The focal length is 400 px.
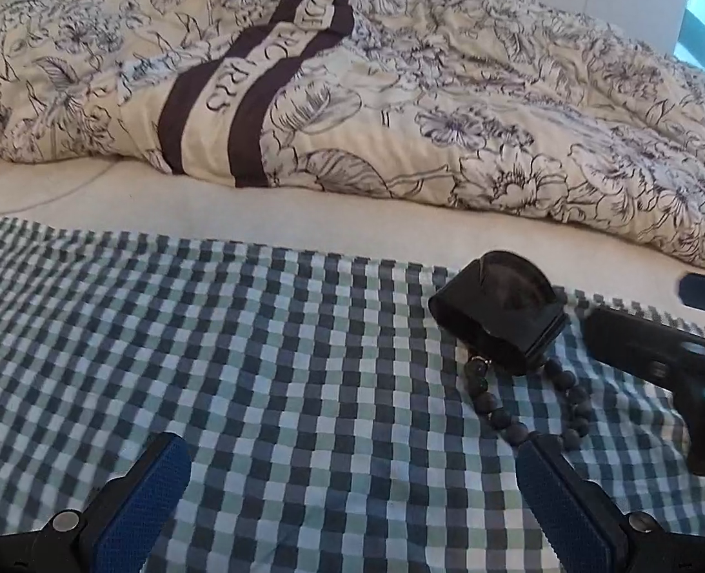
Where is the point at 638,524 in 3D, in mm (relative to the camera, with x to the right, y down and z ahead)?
(61, 48, 56)

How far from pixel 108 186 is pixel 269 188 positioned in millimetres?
188

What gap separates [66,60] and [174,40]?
0.17 m

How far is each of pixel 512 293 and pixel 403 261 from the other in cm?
10.5

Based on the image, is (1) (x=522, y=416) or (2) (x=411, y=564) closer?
(2) (x=411, y=564)

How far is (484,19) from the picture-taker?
0.55 meters

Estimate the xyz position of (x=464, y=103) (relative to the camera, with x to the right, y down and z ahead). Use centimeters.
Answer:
(12.4, -20.7, 40.0)

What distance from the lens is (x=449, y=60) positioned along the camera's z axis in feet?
1.75

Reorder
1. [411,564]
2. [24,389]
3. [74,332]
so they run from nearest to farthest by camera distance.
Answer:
[411,564]
[24,389]
[74,332]

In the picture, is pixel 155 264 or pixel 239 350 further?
pixel 155 264

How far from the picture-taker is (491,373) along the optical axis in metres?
0.22

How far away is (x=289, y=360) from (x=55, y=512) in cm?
15.5

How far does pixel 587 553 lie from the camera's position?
0.06 m

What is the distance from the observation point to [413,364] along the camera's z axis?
0.22 meters

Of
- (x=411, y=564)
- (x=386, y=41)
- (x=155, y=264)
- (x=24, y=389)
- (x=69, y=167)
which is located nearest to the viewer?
(x=411, y=564)

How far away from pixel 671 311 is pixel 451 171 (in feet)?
0.81

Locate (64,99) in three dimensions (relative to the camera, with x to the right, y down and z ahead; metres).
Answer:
(-0.362, -0.250, 0.366)

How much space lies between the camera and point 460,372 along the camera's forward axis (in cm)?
21.8

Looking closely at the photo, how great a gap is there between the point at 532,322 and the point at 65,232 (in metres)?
0.36

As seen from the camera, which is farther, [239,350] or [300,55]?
[300,55]

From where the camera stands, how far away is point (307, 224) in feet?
1.08

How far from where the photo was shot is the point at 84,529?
5.6 cm

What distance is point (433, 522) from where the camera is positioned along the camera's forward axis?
5.99 inches
